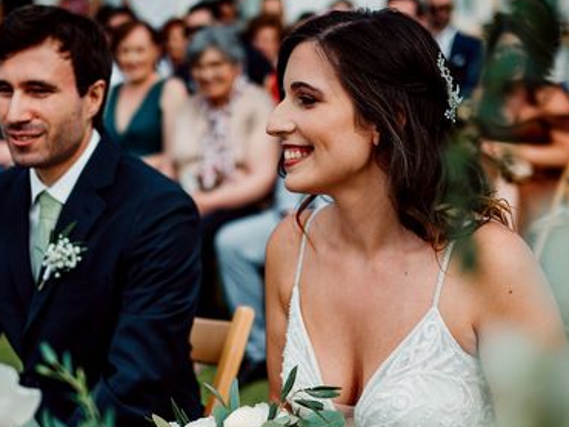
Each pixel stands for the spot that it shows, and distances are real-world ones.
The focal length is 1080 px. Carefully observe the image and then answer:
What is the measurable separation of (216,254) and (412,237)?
3804 mm

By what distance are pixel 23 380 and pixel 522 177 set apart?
2.42m

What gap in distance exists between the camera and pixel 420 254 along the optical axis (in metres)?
2.30

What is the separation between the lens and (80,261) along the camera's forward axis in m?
2.80

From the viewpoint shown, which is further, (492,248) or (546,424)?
(492,248)

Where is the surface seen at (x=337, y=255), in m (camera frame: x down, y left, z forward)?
(0.10, -0.12, 2.45)

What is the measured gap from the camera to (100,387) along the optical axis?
264 centimetres

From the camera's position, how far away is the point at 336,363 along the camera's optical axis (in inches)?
91.8

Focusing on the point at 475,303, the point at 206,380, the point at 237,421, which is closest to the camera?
the point at 237,421

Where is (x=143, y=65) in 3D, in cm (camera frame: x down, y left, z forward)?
(-91, 87, 667)

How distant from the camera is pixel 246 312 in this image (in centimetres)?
290

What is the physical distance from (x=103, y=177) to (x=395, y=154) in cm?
103

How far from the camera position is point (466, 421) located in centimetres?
218

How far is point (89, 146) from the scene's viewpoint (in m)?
3.04

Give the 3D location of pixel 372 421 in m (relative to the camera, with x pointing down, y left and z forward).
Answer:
(0.42, -0.18, 2.17)

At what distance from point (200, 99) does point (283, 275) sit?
3.95 metres

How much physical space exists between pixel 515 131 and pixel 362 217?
1744 mm

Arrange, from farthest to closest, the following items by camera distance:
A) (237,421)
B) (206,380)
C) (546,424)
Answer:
(206,380), (237,421), (546,424)

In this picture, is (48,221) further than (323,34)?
Yes

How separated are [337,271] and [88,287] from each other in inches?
29.1

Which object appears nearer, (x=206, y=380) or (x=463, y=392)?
(x=463, y=392)

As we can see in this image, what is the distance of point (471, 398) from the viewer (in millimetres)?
2203

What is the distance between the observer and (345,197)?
2333 millimetres
